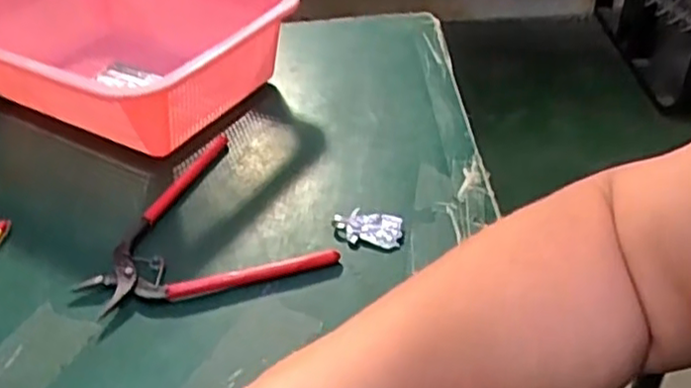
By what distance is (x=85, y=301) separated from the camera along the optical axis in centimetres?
38.9

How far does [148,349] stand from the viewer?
36.4 centimetres

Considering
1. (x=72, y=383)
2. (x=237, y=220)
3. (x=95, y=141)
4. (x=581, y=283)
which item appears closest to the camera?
(x=581, y=283)

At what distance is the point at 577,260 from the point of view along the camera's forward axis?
297mm

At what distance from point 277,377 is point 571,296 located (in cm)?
13.0

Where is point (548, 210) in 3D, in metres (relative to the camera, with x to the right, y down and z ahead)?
(0.098, 0.008, 0.330)

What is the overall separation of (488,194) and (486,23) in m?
2.023

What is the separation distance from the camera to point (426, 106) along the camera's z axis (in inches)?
20.72

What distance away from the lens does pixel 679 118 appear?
186.4cm

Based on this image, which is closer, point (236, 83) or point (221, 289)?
point (221, 289)

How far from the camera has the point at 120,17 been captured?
24.79 inches

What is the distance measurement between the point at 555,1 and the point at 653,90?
2.037 feet

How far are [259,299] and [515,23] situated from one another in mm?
2180

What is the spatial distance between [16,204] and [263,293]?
0.203 meters

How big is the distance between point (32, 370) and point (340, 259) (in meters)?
0.176

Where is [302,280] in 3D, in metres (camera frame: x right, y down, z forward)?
(-0.025, 0.050, 0.395)

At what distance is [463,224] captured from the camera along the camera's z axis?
1.399 feet

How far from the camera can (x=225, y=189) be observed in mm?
471

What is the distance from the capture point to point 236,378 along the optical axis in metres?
0.348

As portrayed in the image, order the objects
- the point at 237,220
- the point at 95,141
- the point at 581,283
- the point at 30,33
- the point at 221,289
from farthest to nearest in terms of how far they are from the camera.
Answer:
1. the point at 30,33
2. the point at 95,141
3. the point at 237,220
4. the point at 221,289
5. the point at 581,283

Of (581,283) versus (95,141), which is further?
(95,141)

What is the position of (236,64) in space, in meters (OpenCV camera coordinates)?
(-0.087, -0.103, 0.546)

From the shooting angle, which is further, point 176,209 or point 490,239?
point 176,209
